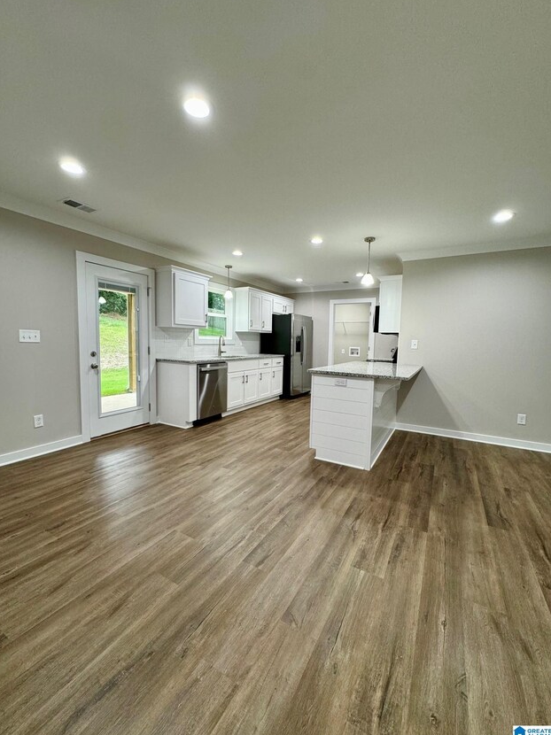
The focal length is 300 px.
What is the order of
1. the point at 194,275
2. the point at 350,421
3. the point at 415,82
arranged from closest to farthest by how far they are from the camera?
the point at 415,82 < the point at 350,421 < the point at 194,275

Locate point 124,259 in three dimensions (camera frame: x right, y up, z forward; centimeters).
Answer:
(-193, 138, 380)

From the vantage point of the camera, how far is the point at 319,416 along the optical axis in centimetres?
314

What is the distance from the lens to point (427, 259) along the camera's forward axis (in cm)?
411

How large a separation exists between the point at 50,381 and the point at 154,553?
2.41 m

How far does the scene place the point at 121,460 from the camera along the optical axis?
3.05 metres

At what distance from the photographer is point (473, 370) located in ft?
12.8

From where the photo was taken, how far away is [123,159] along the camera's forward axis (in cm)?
215

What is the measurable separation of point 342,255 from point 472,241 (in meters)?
1.63

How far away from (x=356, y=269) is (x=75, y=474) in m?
4.96

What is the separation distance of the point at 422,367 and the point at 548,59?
332 cm

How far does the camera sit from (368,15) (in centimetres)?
115

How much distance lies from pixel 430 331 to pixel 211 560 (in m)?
3.83

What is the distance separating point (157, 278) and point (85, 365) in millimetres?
1547

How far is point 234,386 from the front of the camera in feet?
16.5

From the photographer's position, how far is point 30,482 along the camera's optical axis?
2.55m

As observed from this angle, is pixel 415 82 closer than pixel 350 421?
Yes

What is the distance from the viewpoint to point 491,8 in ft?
3.67

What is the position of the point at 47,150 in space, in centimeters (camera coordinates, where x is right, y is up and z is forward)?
(-159, 151, 207)

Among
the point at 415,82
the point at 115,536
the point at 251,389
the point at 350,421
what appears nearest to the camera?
the point at 415,82

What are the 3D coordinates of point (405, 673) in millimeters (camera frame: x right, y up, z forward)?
(486, -1145, 1130)

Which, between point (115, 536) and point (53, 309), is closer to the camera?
point (115, 536)

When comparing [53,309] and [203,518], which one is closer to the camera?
[203,518]
